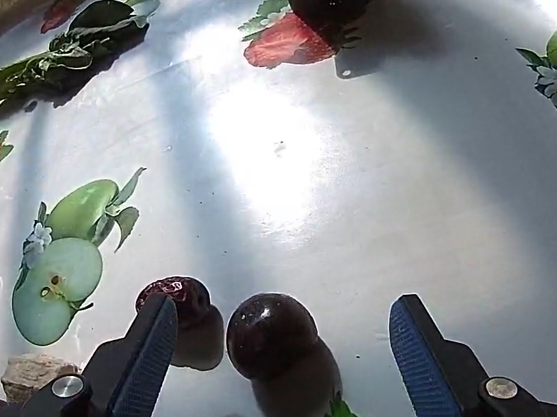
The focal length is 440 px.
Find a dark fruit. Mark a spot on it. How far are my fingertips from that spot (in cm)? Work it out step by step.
Where the fingertips would meet: pixel (284, 307), depth ~ 12.9 cm
Dark fruit: pixel (273, 333), depth ~ 11.4 cm
Ahead = object depth - fingertip depth = 11.4 - 12.9 = -1.5 cm
Right of the fingertips ~ -0.3 cm
Down from the fingertips ~ 0.3 cm
Distance = sqrt(ahead**2 + right**2 + down**2) = sqrt((-1.5)**2 + (-0.3)**2 + 0.3**2) = 1.6 cm
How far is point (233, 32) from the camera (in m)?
0.262
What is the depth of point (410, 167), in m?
0.157
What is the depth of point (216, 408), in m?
0.125
